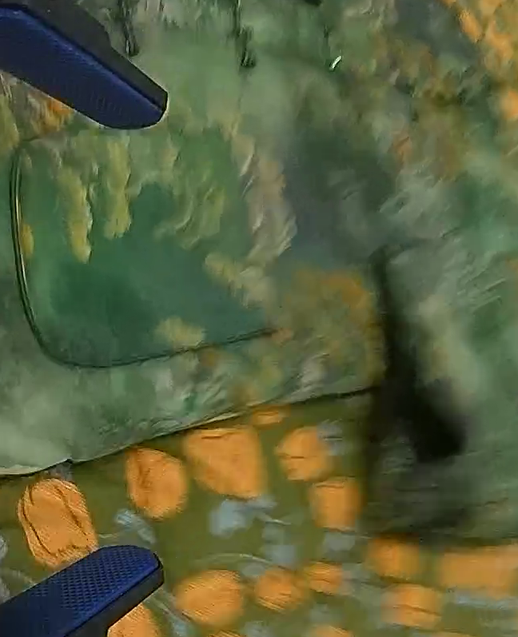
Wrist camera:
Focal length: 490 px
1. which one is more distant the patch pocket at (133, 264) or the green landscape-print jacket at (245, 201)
The green landscape-print jacket is the more distant one.
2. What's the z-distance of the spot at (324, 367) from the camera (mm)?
310 millimeters.
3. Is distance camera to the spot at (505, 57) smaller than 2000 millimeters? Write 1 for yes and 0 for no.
1
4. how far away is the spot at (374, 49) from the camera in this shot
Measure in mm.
About 438 millimeters.
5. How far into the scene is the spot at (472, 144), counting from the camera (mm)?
About 474 millimeters from the camera.
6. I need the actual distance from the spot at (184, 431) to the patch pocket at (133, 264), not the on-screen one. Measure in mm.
About 101 millimeters.
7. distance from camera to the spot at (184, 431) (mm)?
284 millimeters or so.
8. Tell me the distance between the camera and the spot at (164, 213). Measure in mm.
About 282 millimeters from the camera.
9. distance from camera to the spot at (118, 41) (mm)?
Depth: 296 millimeters.
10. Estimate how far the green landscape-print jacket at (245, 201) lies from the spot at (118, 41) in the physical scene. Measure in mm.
Approximately 149 millimeters.
